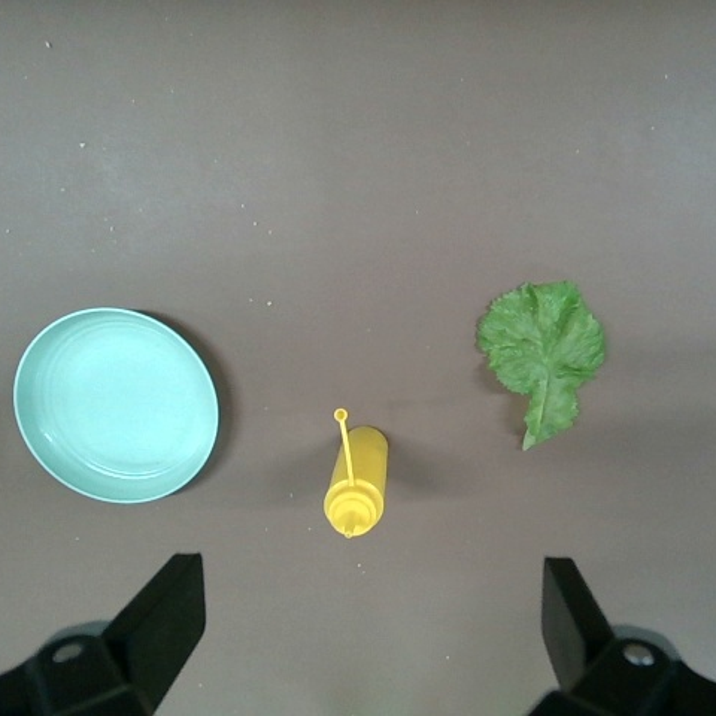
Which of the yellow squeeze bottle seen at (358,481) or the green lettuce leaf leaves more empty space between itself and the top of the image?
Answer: the yellow squeeze bottle
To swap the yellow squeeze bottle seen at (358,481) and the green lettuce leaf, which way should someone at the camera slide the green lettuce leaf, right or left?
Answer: left
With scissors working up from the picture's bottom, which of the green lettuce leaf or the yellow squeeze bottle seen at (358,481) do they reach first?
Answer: the yellow squeeze bottle
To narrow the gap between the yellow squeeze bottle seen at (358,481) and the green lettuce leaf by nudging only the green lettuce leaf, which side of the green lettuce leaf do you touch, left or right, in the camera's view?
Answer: right
